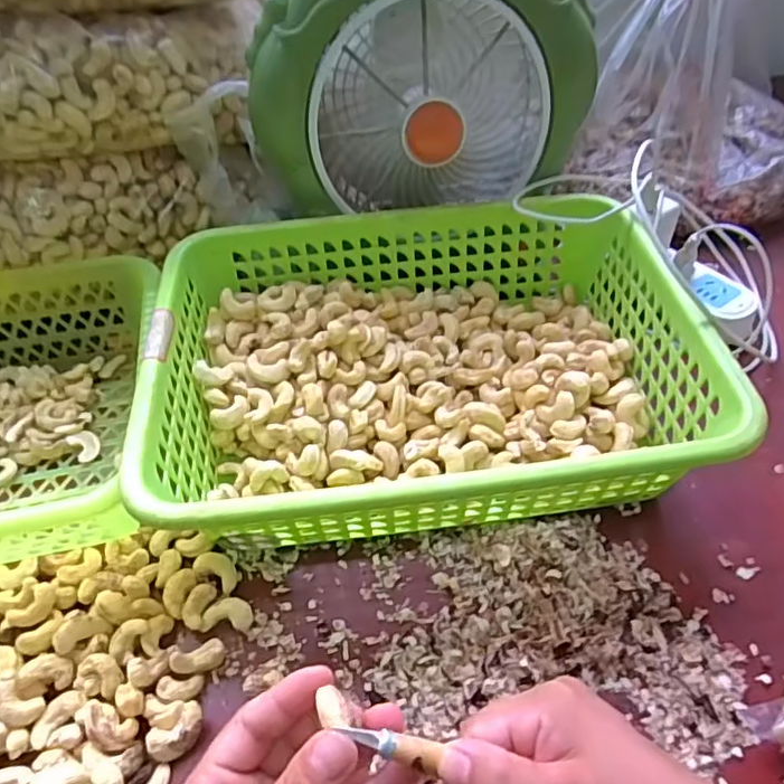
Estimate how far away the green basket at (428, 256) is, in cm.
42.2
